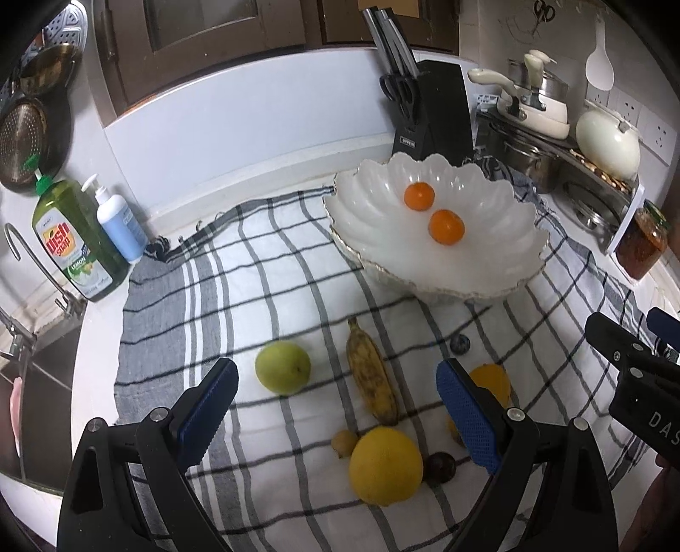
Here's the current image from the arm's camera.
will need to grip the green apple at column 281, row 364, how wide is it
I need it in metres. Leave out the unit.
0.048
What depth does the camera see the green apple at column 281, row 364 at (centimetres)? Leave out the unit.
20.4
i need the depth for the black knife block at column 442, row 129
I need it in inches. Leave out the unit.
14.5
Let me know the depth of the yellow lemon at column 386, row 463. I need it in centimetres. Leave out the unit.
14.2
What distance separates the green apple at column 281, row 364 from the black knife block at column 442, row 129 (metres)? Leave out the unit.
0.443
